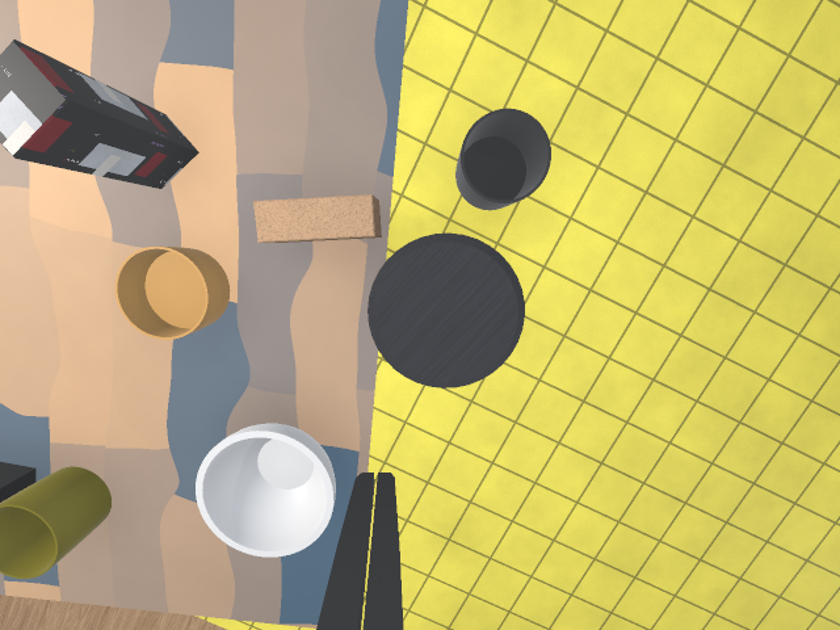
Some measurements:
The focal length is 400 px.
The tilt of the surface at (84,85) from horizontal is 90 deg.
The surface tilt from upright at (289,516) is 32 deg.
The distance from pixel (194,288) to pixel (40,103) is 13.4 cm.
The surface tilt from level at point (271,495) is 46 deg.
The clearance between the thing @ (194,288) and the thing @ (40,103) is 4.1 cm.
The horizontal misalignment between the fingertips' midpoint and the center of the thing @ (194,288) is 16.5 cm.
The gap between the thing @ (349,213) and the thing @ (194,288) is 4.5 cm.
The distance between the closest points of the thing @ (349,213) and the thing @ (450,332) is 1.9 cm.
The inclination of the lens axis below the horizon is 80 deg.
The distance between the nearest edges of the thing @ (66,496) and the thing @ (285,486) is 10.3 cm.
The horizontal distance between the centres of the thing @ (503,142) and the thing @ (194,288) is 23.3 cm.
